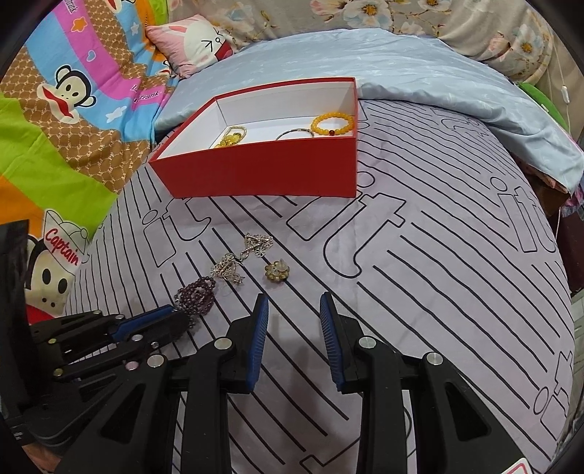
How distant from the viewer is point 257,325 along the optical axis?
0.095 meters

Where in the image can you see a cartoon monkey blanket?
[65, 109]

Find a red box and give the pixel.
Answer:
(262,171)

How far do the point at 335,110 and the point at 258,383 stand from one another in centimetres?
34.7

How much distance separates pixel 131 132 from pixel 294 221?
0.502 meters

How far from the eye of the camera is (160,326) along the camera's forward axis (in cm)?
12.9

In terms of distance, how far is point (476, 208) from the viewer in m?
0.168

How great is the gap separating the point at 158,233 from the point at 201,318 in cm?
12.8

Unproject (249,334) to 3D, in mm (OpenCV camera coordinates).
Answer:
(-18, 36, 86)

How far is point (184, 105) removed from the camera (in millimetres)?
394

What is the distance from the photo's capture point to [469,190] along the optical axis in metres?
0.181

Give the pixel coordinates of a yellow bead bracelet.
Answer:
(333, 124)

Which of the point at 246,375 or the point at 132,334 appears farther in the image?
the point at 132,334

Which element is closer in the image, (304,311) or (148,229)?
(304,311)

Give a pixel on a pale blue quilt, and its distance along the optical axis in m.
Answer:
(401, 69), 0.333 m

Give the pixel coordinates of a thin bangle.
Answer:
(295, 133)

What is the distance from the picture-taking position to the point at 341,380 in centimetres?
6.6

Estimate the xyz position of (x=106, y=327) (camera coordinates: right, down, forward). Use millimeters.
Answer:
(-134, 59, 112)

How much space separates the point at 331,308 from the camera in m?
0.105

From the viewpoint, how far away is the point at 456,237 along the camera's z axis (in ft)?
0.523

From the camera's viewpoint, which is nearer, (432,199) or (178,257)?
(432,199)

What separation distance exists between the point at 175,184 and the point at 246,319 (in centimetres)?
21.2
